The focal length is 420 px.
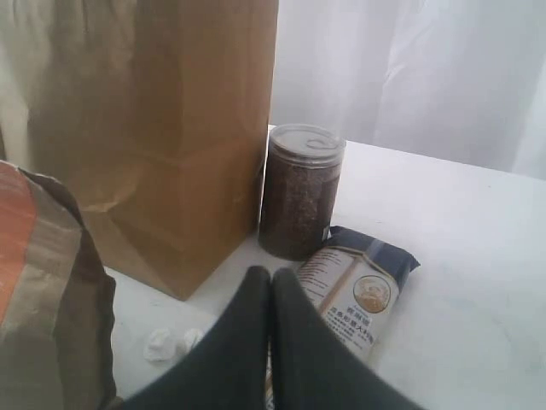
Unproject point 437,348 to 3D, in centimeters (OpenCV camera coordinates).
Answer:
(13.4, 13.2, 34.4)

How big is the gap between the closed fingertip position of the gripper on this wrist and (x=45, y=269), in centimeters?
13.0

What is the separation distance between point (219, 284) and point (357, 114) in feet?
1.64

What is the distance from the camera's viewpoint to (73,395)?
22.9cm

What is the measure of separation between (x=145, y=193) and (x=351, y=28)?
1.758ft

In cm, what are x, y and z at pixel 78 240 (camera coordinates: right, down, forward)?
(-8.9, 2.5, 19.4)

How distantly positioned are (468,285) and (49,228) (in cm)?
38.0

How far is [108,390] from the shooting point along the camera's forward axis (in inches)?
10.40

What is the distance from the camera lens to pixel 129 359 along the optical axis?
31.2 centimetres

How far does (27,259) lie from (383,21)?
658 mm

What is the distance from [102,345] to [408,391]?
214 millimetres

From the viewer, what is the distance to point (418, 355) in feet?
1.10

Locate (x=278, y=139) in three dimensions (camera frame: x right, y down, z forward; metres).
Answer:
(0.006, -0.044, 0.398)

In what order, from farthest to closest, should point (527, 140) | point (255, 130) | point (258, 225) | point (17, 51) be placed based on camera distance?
1. point (527, 140)
2. point (258, 225)
3. point (255, 130)
4. point (17, 51)

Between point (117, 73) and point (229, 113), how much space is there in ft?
0.30

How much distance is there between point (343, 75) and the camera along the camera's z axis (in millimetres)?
761

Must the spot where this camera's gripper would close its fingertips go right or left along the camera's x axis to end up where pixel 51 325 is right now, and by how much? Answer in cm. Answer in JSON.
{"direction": "left", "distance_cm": 10.2}

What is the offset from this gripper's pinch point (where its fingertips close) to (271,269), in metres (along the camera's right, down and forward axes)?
(0.000, 0.050, 0.296)

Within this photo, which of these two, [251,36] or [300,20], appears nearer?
[251,36]

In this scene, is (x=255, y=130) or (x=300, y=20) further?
(x=300, y=20)

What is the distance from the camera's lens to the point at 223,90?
0.32m

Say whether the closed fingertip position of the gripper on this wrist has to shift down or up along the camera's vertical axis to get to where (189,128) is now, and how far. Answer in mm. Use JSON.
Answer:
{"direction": "up", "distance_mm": 73}

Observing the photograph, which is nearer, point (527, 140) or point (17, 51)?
point (17, 51)

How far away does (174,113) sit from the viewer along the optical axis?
0.28m

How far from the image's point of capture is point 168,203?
31.6cm

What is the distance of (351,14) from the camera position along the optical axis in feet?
2.34

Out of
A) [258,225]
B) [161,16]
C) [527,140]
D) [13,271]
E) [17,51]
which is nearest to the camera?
[13,271]
